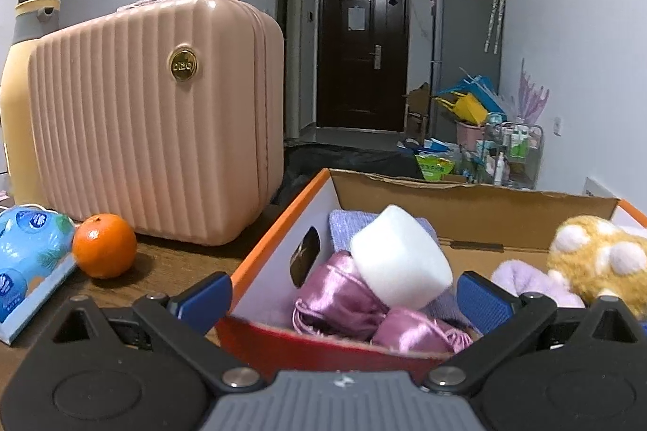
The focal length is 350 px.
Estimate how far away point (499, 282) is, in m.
0.207
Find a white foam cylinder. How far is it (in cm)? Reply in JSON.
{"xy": [398, 259], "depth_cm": 18.3}
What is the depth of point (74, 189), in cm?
31.1
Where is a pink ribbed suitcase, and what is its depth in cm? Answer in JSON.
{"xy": [157, 101], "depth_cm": 26.4}
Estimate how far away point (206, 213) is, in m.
0.295
